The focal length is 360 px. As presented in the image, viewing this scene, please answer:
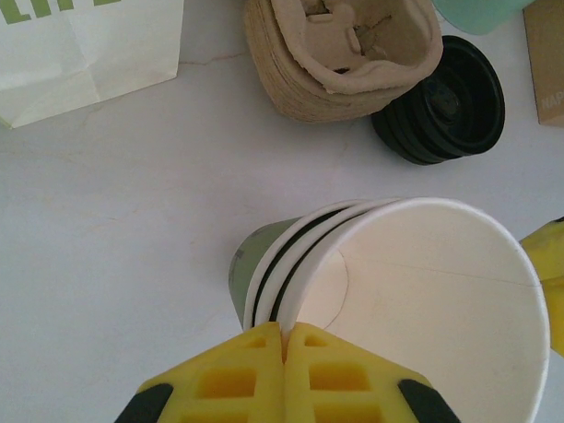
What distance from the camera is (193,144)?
0.254 meters

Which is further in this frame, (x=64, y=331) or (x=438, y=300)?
(x=64, y=331)

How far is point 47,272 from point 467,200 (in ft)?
1.099

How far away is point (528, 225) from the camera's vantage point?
0.352 meters

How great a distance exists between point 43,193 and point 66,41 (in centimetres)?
9.9

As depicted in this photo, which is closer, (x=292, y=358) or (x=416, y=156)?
(x=292, y=358)

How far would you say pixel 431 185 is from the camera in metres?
0.320

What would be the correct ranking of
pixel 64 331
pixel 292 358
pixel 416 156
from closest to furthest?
pixel 292 358
pixel 64 331
pixel 416 156

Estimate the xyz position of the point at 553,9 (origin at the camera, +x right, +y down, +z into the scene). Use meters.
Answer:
(0.272, -0.202, 0.360)

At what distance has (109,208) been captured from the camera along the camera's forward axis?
231 mm

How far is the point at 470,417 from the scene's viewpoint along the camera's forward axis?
0.121 m

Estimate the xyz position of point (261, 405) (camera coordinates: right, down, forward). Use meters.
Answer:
(-0.003, 0.031, 0.058)

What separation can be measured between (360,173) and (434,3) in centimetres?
19.8

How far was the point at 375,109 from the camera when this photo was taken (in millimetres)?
240

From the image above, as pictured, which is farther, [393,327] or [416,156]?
[416,156]

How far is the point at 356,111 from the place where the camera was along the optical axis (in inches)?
9.04

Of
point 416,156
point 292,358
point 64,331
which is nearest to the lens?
point 292,358

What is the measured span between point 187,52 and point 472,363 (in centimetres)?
25.5

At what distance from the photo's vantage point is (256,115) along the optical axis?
0.895ft

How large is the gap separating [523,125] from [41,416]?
467 mm

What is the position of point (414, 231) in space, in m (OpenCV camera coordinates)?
(0.047, 0.007, 0.129)

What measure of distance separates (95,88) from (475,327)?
9.13 inches

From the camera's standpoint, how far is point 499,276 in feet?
0.387
